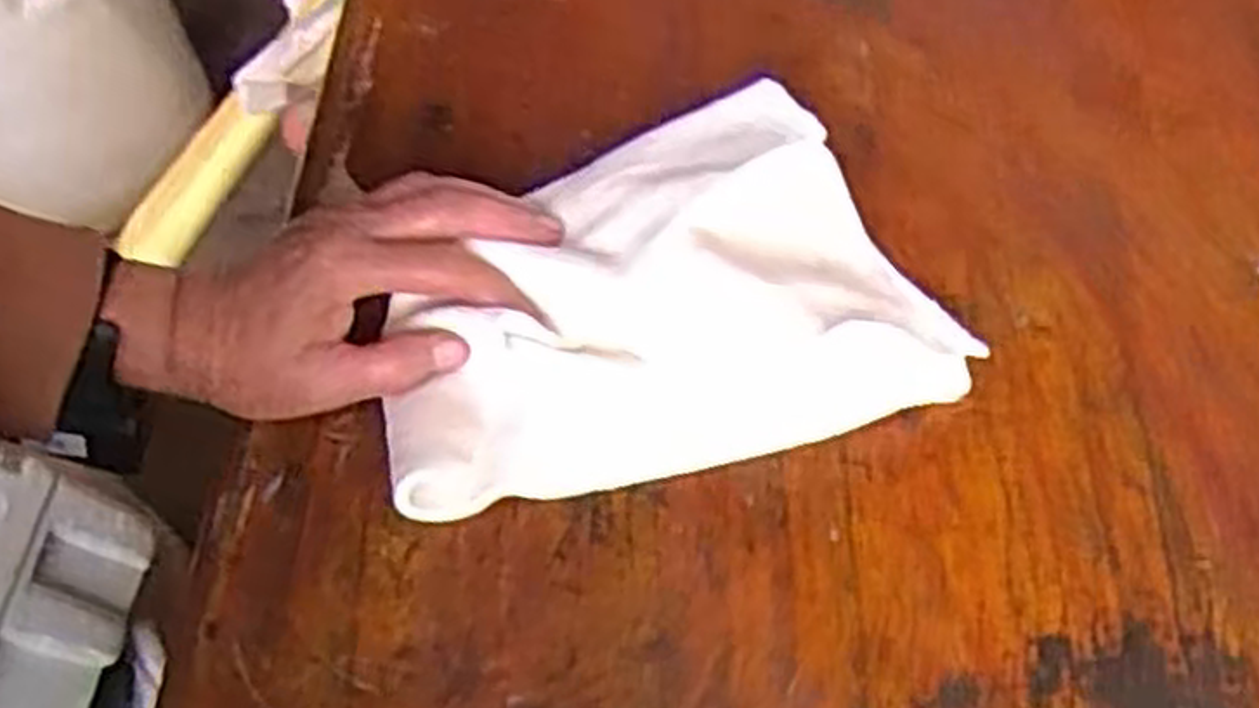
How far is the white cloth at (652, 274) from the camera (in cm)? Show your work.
Endpoints: (394, 512), (982, 341)
True size ≈ 23.8 cm
Apparent size = √((982 − 394)² + (512 − 341)²) = 612 px
Focal length ≈ 1280 px
Distance = focal length × true size ÷ apparent size = 1280 × 23.8 ÷ 612 = 49.8 cm
